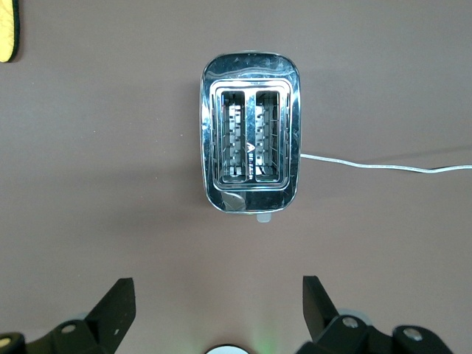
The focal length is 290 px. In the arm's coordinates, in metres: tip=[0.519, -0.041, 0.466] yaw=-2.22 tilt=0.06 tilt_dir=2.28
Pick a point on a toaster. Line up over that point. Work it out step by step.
Toaster: at (250, 163)
Going straight down, the gripper lands at: (231, 182)
Offset right in the image ~ 0.031 m
Offset up in the image ~ 0.031 m
Image right, in the arm's axes = (cos(yaw), sin(yaw)) = (cos(-2.22), sin(-2.22)) = (-0.605, -0.797)
Image up, in the arm's axes = (-sin(yaw), cos(yaw)) = (0.797, -0.605)
Move = offset right * image right + offset up * image up = 0.031 * (-0.605, -0.797) + 0.031 * (0.797, -0.605) = (0.006, -0.043) m
New position = tip + move = (0.519, -0.041) + (0.006, -0.043) = (0.525, -0.084) m
Distance to move = sqrt(0.006**2 + (-0.043)**2) = 0.043 m
Lined up to begin with (within 0.02 m)? 0.043 >= 0.02, so no
